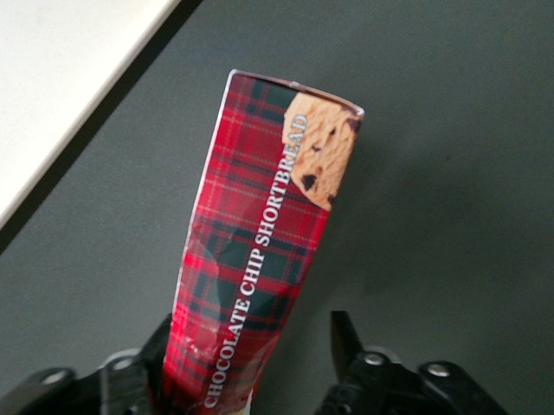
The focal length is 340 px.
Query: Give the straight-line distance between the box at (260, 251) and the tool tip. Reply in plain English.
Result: The box at (260, 251) is located 8.2 cm from the end effector's fingertips.
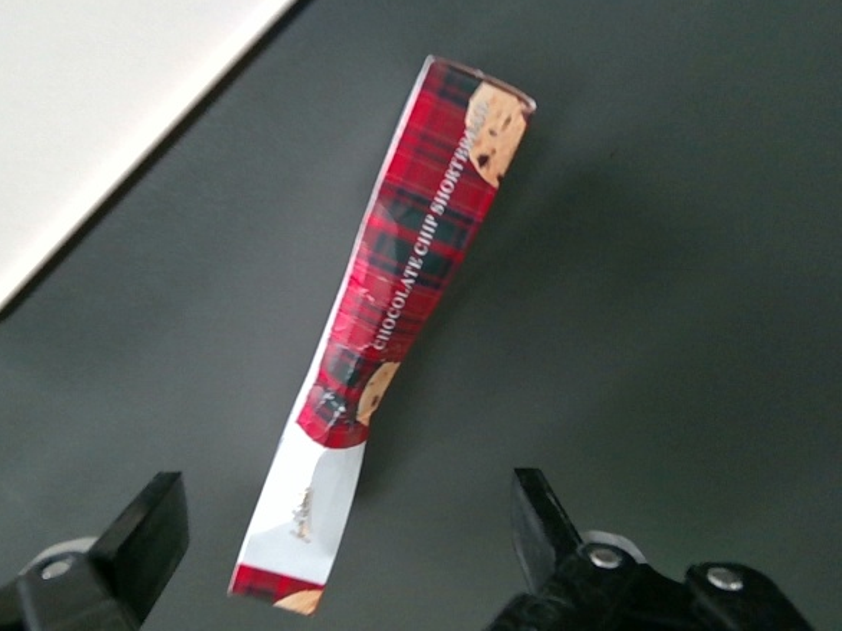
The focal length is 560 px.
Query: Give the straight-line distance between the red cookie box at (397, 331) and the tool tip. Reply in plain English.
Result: The red cookie box is located 5.5 cm from the end effector's fingertips.
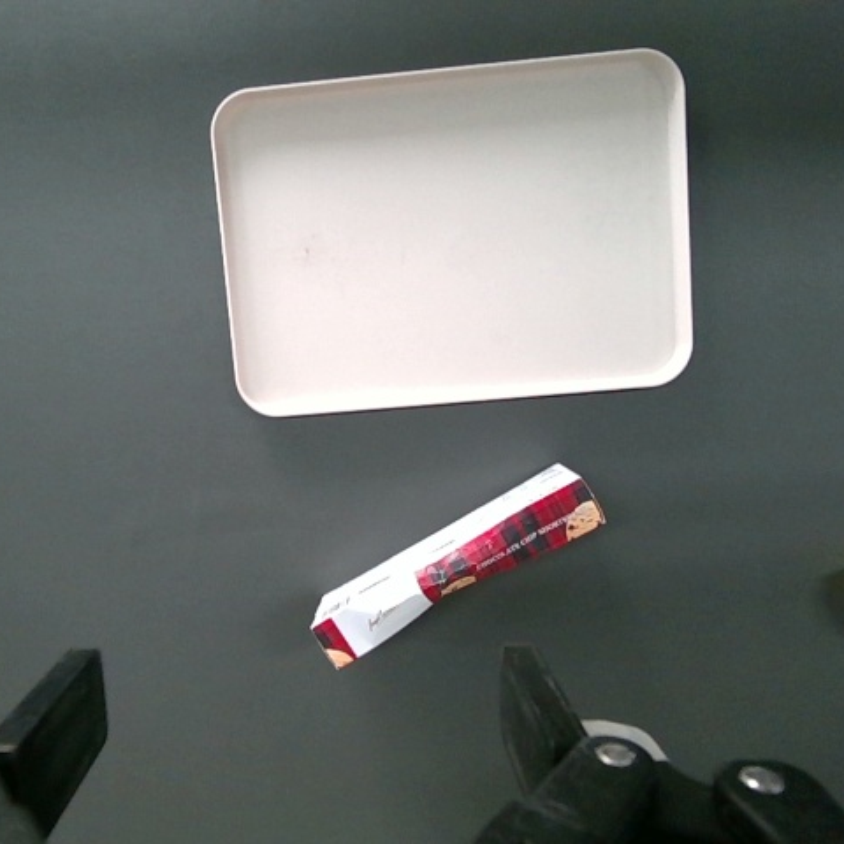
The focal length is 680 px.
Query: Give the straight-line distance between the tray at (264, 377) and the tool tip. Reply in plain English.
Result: The tray is located 43.1 cm from the end effector's fingertips.
